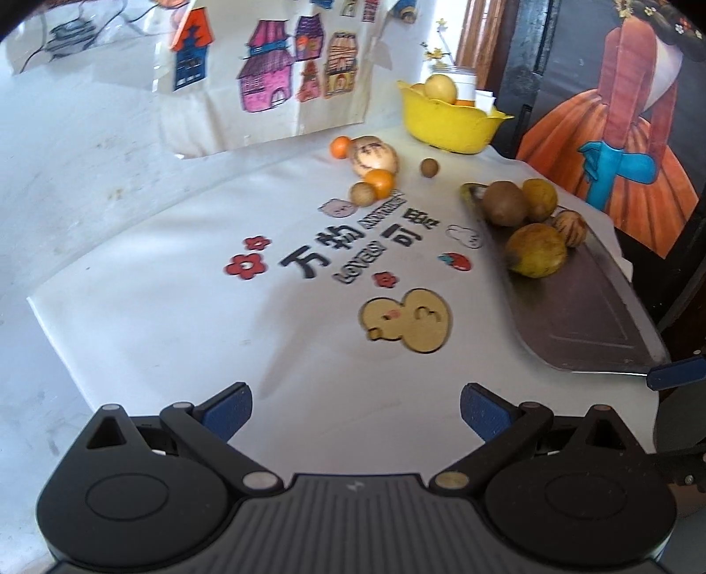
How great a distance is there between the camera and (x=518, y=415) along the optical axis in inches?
3.68

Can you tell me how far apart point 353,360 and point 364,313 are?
3.9 centimetres

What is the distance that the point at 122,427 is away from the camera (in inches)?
2.68

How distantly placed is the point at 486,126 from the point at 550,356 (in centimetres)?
43.9

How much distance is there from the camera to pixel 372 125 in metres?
0.529

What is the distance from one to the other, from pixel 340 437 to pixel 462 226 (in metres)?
0.265

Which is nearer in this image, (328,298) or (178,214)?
(328,298)

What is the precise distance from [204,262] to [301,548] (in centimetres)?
23.0

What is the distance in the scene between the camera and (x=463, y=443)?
0.528 ft

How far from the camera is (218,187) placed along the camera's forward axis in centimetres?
31.4

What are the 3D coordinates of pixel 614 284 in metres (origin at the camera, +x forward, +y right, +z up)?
(0.300, 0.308, 0.026)

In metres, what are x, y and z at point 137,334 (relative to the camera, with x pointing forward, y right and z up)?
(0.174, -0.139, -0.018)

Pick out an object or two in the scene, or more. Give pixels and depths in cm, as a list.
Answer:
- striped melon (375, 154): 34.0 cm
- yellow bowl (446, 123): 46.2 cm

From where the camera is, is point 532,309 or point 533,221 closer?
point 532,309

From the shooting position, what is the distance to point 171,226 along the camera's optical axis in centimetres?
25.4

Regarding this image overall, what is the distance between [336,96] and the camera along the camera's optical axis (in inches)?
15.53

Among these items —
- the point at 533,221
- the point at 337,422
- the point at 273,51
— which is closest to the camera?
the point at 337,422

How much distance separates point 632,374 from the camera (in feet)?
0.618
